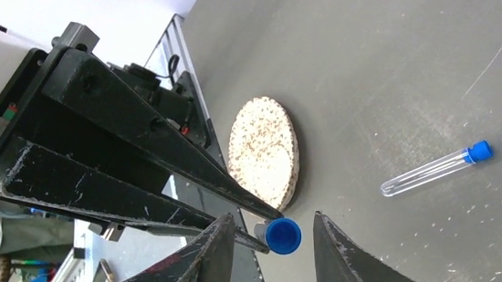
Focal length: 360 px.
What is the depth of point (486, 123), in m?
0.259
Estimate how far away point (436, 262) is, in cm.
26.2
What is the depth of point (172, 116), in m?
0.563
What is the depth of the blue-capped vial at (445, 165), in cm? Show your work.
Real size ≈ 9.2 cm
Edge pixels: (381, 193), (490, 147)
Size in pixels = √((490 − 381)² + (193 − 147)²) = 118 px
Distance = focal length × real size / size in pixels = 360 × 9.2 / 118 = 28.1 cm
